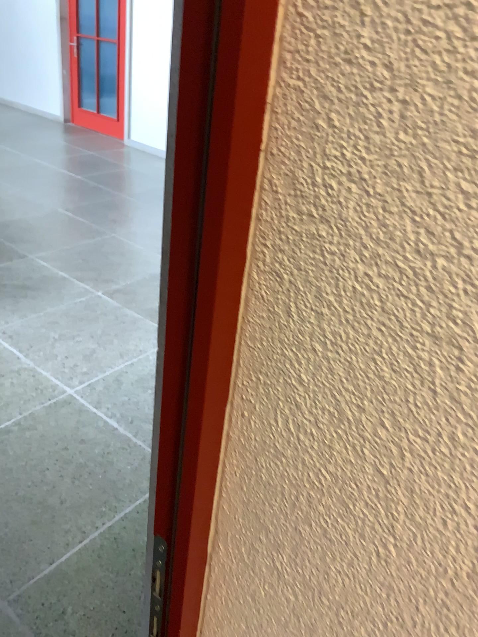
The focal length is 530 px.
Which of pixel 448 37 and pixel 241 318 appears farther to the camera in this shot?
pixel 241 318

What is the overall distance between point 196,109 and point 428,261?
0.16m

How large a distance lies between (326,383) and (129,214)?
431 cm

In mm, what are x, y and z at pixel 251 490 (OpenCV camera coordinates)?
(11, 146, 438)

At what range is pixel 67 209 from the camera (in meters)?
4.42

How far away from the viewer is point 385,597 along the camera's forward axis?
37 centimetres

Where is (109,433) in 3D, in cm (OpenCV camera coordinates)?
(-53, 50, 219)

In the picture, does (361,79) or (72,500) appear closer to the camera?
(361,79)

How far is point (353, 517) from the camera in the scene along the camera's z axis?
1.21 ft

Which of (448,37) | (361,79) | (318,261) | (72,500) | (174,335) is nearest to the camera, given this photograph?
(448,37)

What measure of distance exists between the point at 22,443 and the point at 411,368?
2.07m

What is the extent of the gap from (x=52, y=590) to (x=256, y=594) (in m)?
1.37

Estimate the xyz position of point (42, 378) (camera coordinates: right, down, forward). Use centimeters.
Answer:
(-90, 31, 245)

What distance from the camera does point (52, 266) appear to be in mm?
3479

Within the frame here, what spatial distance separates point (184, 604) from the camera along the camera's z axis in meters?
0.50

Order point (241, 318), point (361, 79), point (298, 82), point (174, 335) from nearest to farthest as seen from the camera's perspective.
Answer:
1. point (361, 79)
2. point (298, 82)
3. point (241, 318)
4. point (174, 335)

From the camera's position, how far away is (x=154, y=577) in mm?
615

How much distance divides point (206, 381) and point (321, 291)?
0.39 feet

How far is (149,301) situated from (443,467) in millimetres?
3019

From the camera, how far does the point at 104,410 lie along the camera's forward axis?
7.55 feet

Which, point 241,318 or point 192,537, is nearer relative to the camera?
point 241,318

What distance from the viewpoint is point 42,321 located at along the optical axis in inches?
114

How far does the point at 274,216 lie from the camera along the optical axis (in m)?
0.34
